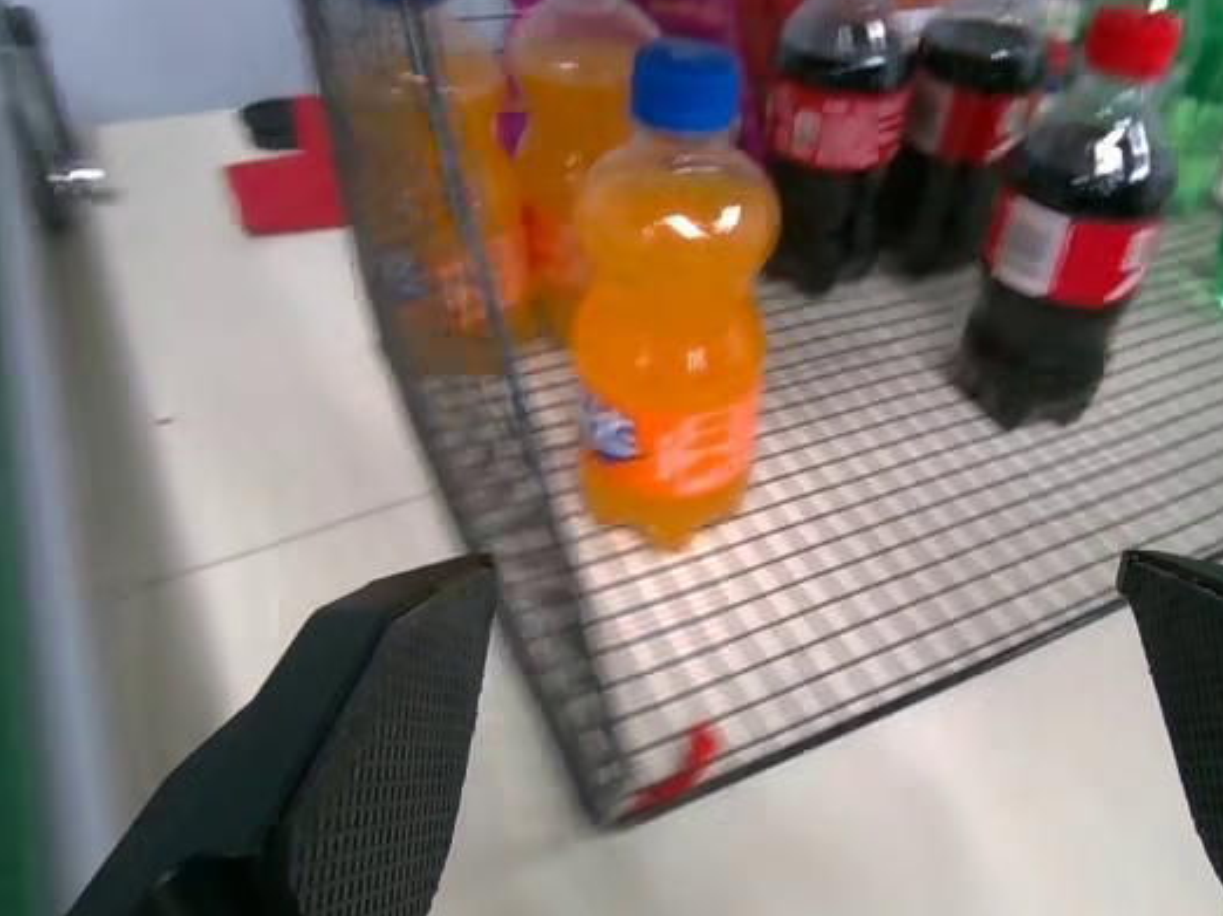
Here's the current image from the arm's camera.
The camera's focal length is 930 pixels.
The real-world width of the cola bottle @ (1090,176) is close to 5.7 cm.
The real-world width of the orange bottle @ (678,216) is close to 4.7 cm.
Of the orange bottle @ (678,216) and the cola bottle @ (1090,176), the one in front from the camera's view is the orange bottle.
